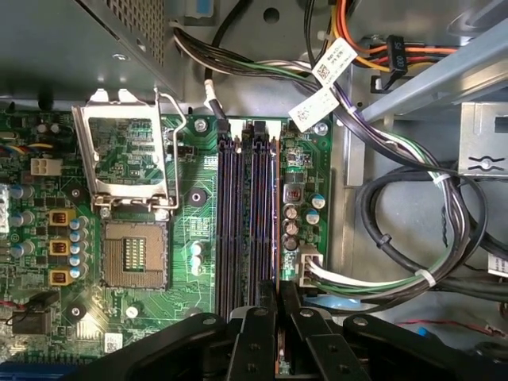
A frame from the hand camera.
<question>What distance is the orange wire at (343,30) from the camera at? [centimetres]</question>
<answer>15.1 cm.</answer>
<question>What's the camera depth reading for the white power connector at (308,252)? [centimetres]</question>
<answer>18.6 cm.</answer>
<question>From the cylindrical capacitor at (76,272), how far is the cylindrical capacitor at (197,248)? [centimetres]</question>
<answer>7.5 cm.</answer>
